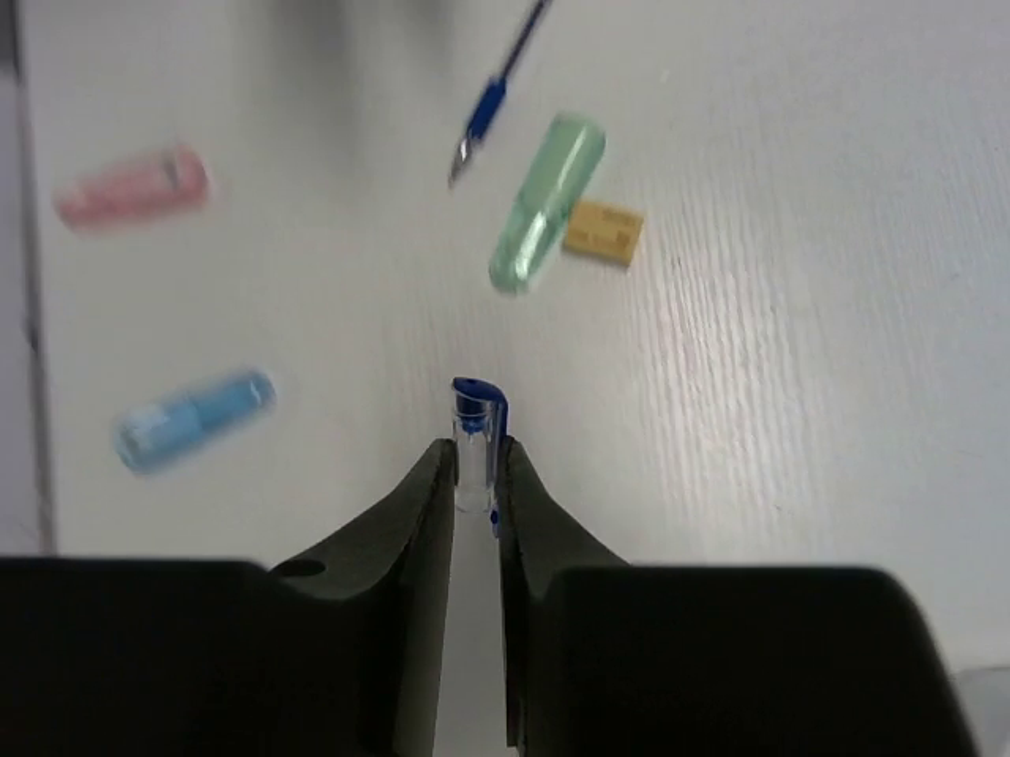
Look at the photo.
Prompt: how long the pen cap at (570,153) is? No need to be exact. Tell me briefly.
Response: 9 centimetres or so.

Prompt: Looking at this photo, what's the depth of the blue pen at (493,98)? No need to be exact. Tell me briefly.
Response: 30 centimetres or so.

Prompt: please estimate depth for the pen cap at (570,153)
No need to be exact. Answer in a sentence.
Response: I'd say 28 centimetres.

